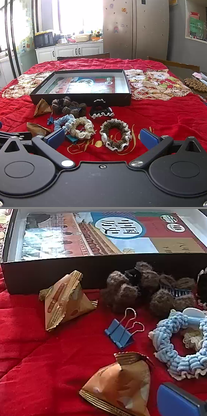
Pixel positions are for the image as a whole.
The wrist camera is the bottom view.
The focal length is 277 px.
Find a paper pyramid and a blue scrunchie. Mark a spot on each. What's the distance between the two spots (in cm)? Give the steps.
Paper pyramid: at (67, 300), depth: about 24.2 cm
Blue scrunchie: at (187, 344), depth: about 22.5 cm
Difference in the image plane: about 11.2 cm
Depth difference = 24.2 - 22.5 = 1.7 cm
Straight-line distance = sqrt(difference in the image plane^2 + depth difference^2) = sqrt(11.2^2 + 1.7^2) = 11.3 cm
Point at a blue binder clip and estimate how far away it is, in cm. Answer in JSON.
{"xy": [122, 331], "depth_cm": 24.1}
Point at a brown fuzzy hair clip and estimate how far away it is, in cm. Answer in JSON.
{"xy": [146, 291], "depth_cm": 26.0}
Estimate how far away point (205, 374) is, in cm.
20.7
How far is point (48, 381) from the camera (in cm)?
21.0
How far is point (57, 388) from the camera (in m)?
0.205
